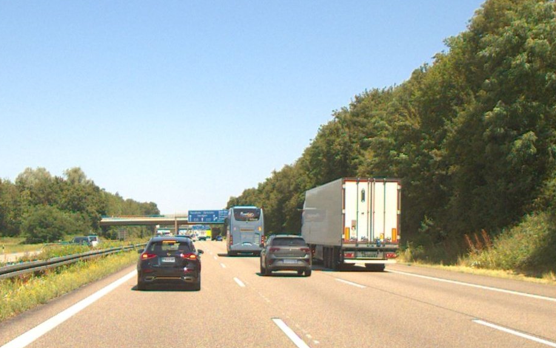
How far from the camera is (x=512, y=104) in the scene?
53978 millimetres

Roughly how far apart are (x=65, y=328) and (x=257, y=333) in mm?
3191

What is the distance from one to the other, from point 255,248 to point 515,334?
55.2 metres

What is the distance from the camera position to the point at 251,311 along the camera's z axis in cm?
2034

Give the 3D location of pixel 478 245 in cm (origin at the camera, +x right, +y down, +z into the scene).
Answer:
(1063, 363, 5304)

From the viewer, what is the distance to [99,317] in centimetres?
1831

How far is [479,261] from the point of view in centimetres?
4951

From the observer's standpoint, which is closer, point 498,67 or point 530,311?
point 530,311

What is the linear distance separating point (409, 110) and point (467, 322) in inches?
2291

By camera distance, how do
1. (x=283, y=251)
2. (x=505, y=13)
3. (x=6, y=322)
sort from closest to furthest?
1. (x=6, y=322)
2. (x=283, y=251)
3. (x=505, y=13)

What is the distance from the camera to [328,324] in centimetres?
1769

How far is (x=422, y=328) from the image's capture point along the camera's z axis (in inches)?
667

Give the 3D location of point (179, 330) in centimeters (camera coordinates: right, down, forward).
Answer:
(-161, 245, 1592)

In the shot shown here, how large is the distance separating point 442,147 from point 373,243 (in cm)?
2032

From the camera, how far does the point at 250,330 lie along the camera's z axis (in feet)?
52.9

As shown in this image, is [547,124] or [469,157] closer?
[547,124]

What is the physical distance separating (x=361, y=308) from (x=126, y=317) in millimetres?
5458

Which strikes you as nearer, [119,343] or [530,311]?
[119,343]

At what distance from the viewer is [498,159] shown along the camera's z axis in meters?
54.5

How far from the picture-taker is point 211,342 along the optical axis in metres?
14.3

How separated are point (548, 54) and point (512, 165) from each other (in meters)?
5.75

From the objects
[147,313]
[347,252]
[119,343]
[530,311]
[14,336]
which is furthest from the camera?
[347,252]

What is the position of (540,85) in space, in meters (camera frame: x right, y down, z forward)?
(13.62, -4.31, 52.41)
